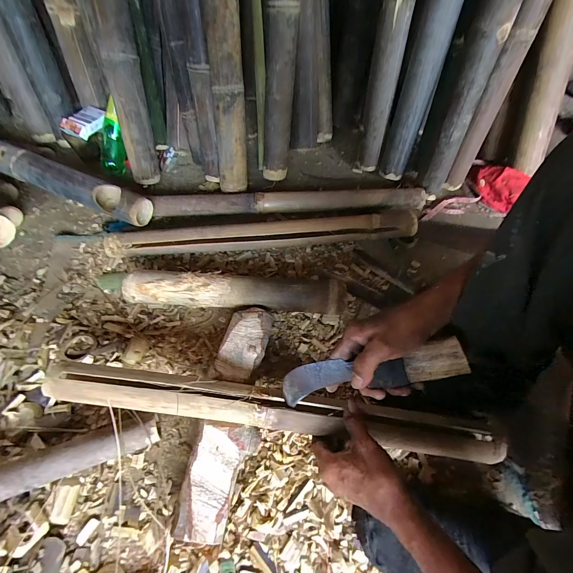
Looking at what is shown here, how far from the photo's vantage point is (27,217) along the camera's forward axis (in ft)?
2.255

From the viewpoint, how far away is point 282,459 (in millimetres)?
453

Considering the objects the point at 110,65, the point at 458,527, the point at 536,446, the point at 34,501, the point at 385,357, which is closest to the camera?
the point at 385,357

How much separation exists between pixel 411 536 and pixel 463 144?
717 mm

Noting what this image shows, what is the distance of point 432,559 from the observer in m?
0.280

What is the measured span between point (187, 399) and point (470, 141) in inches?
30.12

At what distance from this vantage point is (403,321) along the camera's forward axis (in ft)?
1.091

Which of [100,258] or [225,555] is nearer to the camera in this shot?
[225,555]

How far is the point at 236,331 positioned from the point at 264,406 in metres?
0.139

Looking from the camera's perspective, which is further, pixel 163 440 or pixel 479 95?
pixel 479 95

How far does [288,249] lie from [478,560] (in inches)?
21.65

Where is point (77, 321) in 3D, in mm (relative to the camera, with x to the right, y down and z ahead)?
(-392, 66, 560)

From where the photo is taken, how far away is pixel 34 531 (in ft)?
1.317

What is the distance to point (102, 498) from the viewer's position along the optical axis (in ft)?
1.428

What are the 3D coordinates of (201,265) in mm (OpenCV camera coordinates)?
(-182, -45, 637)

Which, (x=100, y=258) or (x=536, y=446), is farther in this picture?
(x=100, y=258)

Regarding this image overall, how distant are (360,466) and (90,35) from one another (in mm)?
957

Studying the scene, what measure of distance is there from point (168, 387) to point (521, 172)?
0.866m

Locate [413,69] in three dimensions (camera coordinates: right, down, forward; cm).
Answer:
(26.8, -45.5, 62.5)

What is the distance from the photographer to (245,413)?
0.418 metres

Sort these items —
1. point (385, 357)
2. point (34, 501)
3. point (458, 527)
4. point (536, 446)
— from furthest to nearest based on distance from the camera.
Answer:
point (536, 446) → point (34, 501) → point (458, 527) → point (385, 357)

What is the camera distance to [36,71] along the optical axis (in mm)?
664

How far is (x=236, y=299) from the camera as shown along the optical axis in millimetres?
540
